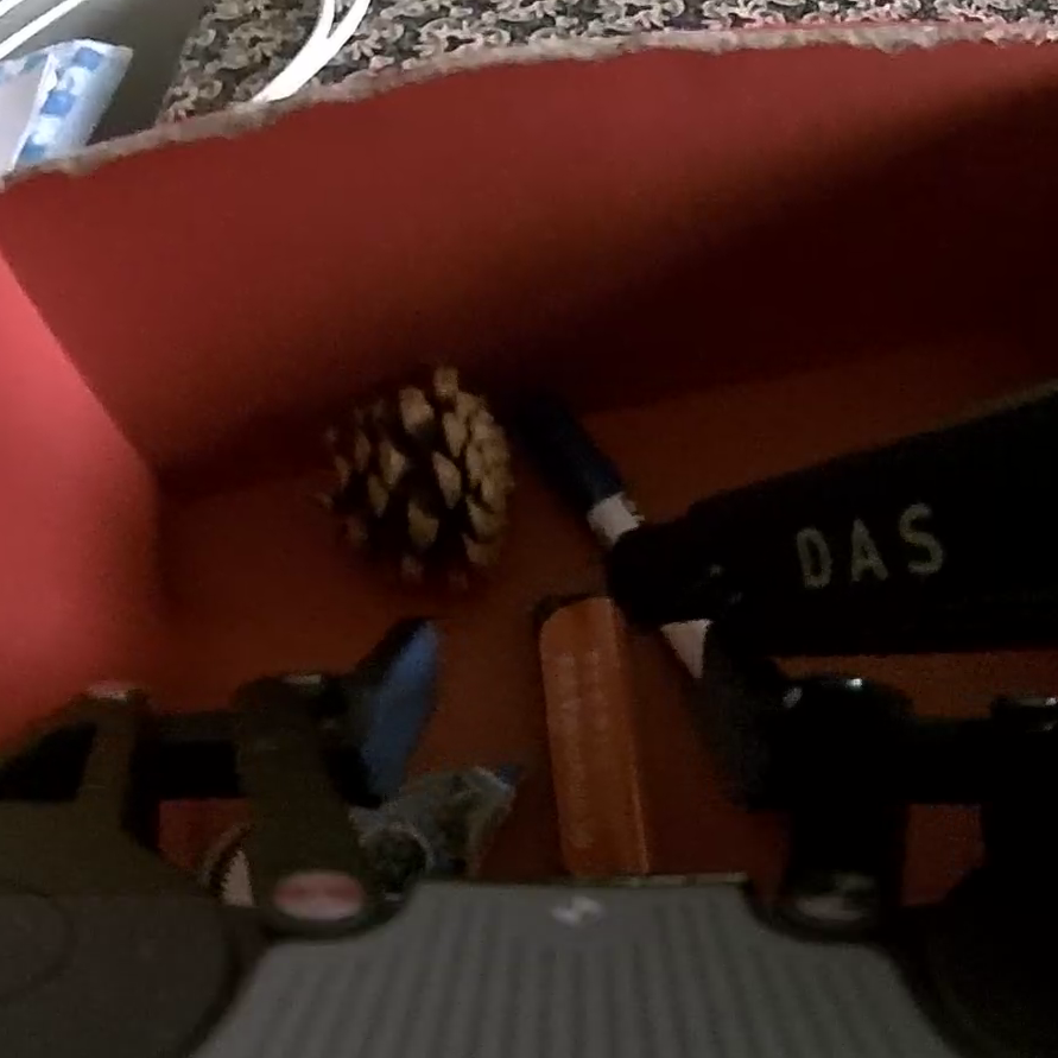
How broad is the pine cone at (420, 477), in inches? I'd say 1.7 inches.
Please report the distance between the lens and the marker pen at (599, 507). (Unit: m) The camera is 0.225 metres from the marker pen at (599, 507).
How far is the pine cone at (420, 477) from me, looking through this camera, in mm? It's roughly 193 millimetres from the lens.
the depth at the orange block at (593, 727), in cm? 19.5 centimetres from the camera.
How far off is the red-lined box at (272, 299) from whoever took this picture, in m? The depth is 0.179 metres.
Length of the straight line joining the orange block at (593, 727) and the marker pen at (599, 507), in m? About 0.057 metres apart.
